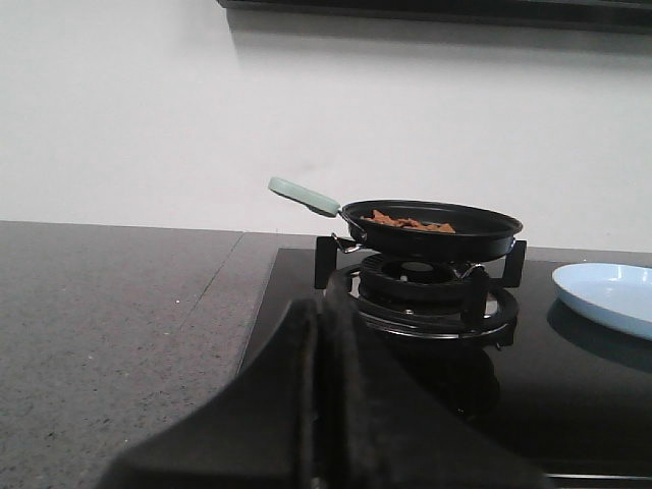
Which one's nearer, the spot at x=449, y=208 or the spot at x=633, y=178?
Depth-wise, of the spot at x=449, y=208 and the spot at x=633, y=178, the nearer is the spot at x=449, y=208.
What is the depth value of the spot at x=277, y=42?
From the lens, the spot at x=277, y=42 is about 700 millimeters away.
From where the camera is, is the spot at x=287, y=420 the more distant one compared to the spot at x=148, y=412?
No.
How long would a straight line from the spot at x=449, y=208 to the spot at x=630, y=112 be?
A straight line from the spot at x=449, y=208 to the spot at x=630, y=112 would be 379 millimeters long.
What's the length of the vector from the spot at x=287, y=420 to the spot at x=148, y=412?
As the crow flies, the spot at x=287, y=420 to the spot at x=148, y=412 is 273 millimeters.
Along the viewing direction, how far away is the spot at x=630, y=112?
The z-distance from the camera to the spot at x=630, y=112 is 725 millimeters.
